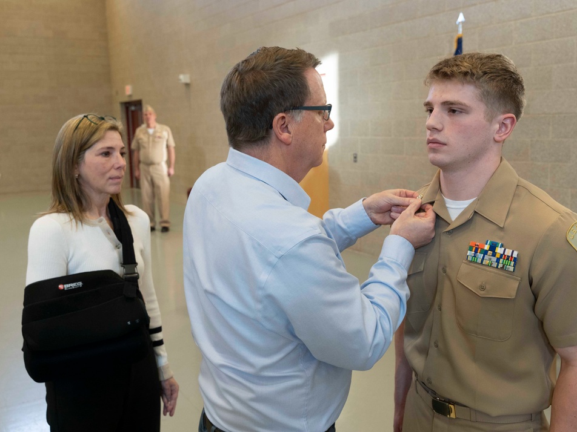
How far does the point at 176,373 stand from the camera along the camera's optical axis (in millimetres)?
3359

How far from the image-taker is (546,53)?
4.01 m

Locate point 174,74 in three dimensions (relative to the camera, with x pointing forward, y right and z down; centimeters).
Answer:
(1044, -242, -303)

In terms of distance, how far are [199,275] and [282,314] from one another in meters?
0.25

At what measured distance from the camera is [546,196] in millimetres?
1307

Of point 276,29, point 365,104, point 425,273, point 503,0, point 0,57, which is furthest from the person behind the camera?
point 0,57

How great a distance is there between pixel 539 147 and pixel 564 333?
347 cm

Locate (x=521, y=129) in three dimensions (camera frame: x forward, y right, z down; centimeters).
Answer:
(429, 205, -77)

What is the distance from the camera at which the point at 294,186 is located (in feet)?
3.94

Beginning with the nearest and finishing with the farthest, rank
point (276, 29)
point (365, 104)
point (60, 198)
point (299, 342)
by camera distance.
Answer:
point (299, 342), point (60, 198), point (365, 104), point (276, 29)

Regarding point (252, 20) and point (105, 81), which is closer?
point (252, 20)

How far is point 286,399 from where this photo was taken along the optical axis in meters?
1.14

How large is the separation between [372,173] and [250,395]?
195 inches

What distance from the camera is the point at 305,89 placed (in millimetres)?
1173

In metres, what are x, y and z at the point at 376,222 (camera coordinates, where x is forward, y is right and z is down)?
(1.61, 0.29, 0.02)

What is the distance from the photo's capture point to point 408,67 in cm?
521

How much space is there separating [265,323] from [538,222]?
0.73 metres

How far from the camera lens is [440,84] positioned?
1.36 meters

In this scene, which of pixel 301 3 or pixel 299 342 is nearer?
pixel 299 342

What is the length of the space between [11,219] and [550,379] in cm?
998

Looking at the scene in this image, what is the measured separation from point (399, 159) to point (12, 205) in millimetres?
9275

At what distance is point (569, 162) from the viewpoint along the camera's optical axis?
3.96m

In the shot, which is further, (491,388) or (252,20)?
(252,20)
